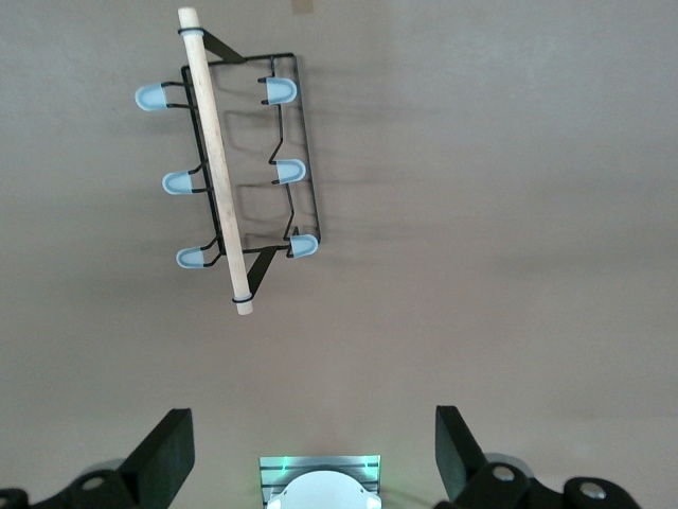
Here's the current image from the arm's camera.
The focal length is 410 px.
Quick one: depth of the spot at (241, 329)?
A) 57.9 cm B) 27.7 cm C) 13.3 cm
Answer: A
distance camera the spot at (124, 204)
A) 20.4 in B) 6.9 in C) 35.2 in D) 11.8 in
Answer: A
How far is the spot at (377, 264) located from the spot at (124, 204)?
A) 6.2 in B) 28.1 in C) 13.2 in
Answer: C
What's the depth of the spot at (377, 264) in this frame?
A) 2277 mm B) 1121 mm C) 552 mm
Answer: C
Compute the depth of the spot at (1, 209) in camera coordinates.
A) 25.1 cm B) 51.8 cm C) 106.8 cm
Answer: B
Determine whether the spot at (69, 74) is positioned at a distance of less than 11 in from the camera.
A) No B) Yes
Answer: A
